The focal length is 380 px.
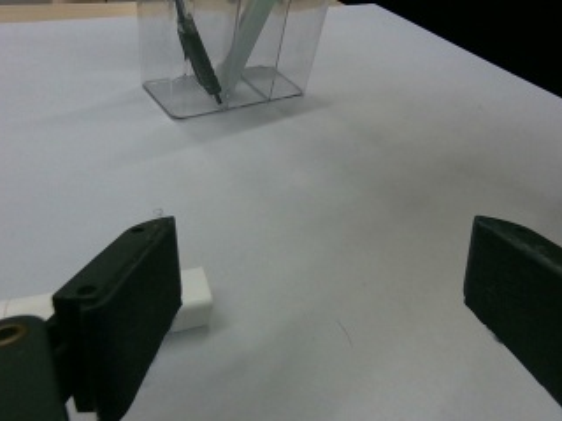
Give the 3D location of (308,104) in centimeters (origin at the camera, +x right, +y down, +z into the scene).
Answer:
(2.4, -9.2, 32.9)

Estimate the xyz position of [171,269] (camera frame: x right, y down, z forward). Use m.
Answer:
(-0.026, 0.014, 0.091)

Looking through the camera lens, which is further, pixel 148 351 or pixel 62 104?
pixel 62 104

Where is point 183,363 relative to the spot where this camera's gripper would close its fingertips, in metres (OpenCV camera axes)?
(-0.052, 0.054, 0.040)

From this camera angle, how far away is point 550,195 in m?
0.301

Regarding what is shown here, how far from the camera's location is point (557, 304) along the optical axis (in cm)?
6.9

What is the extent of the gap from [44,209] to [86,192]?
2.2cm

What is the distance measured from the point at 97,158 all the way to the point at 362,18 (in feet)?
1.520

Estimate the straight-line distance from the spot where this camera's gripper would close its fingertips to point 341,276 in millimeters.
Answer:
94

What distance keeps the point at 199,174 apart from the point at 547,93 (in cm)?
47.3

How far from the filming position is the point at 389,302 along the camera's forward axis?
0.638 feet

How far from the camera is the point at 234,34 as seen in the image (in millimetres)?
252

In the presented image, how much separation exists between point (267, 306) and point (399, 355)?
2.56 inches

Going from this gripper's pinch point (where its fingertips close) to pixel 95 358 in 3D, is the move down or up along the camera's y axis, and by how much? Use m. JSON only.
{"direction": "down", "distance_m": 0.017}

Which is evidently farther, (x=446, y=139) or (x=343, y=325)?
(x=446, y=139)

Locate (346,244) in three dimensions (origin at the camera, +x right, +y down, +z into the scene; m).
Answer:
(0.038, 0.020, 0.218)

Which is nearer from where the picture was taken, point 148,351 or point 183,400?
point 148,351

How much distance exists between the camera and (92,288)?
0.218ft

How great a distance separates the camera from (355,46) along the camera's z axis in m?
0.457

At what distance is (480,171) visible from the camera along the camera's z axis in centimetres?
30.7

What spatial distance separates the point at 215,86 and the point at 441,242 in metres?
0.186

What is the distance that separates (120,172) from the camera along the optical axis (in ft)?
0.737

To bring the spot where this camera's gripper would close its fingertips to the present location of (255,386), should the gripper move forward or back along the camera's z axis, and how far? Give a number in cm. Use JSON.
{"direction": "forward", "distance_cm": 3.9}

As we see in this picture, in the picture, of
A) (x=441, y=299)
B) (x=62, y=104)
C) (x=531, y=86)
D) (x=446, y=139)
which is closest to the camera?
(x=441, y=299)

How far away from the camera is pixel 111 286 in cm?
6.7

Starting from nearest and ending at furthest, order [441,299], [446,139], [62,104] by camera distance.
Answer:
[441,299] < [62,104] < [446,139]

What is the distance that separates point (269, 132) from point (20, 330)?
23.8cm
